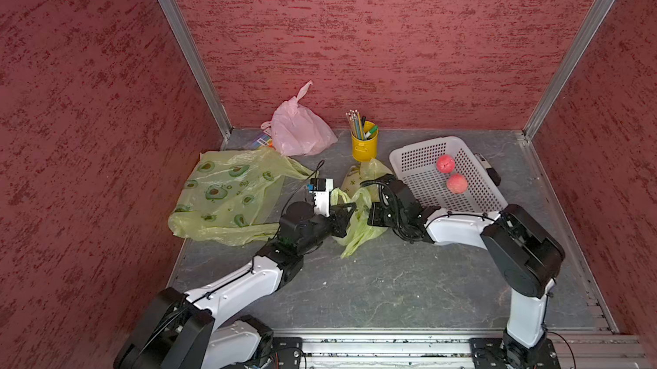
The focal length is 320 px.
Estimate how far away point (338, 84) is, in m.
1.100
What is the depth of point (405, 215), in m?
0.751
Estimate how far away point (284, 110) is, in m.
1.089
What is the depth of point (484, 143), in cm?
119.7
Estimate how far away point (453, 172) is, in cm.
110.3
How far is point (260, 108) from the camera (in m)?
1.194
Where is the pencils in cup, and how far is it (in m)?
(363, 129), 1.101 m
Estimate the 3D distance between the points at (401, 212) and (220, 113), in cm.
81.1
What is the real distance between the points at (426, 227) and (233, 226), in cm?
57.0
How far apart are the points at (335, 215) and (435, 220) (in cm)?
22.5
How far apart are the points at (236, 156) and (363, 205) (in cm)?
47.0
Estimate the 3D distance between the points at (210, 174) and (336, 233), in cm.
50.5
